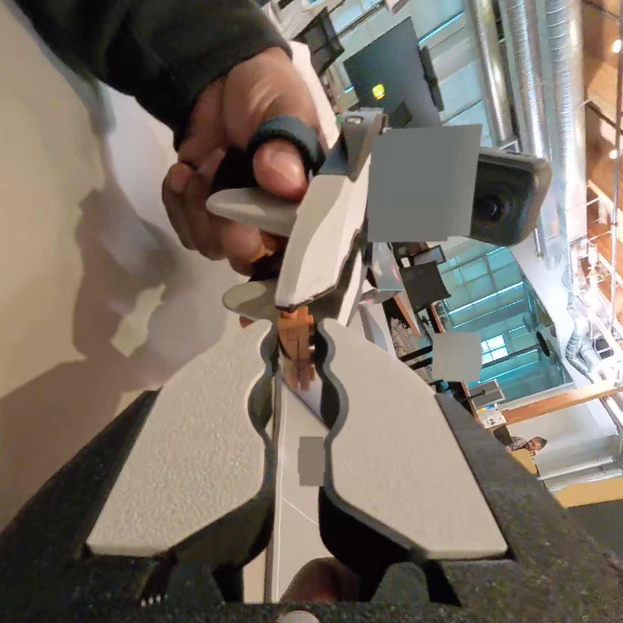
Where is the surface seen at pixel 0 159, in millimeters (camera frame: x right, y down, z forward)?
(-129, -61, 173)

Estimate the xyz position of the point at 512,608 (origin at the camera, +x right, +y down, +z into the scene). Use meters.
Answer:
(0.028, 0.041, 0.053)

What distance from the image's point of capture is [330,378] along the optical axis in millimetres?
99

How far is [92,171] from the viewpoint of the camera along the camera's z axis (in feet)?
0.737

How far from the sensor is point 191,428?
8.1 cm

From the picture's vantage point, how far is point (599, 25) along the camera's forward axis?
4336 millimetres

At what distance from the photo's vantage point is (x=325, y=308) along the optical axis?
0.174 metres

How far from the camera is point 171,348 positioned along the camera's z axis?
8.54 inches

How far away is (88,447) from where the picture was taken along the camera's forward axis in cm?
7.6

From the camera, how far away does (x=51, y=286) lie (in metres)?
0.166

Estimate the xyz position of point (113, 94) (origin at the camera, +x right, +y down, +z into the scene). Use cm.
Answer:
(-13.0, -13.7, 28.0)

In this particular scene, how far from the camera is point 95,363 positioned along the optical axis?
16.7 cm
